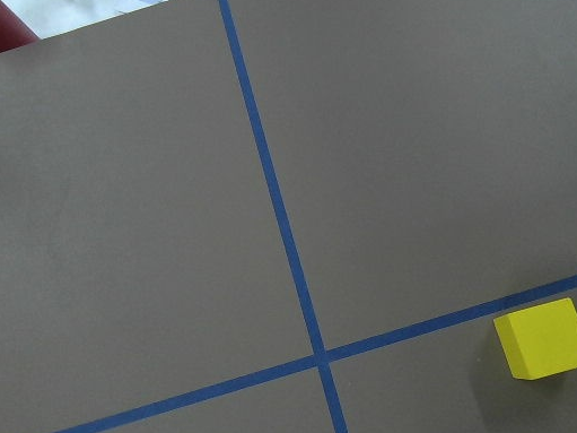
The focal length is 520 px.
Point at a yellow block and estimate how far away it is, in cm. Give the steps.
Pixel: (543, 339)
Edges: (534, 307), (553, 373)
Span in the image = sqrt((553 - 534)^2 + (373 - 307)^2) = 69 px
Real span ≈ 4.9 cm
Depth = focal length * real span / span in the image = 520 * 4.9 / 69 = 36.9 cm
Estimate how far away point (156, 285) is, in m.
0.48
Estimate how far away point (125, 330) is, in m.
0.47
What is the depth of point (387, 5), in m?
0.54
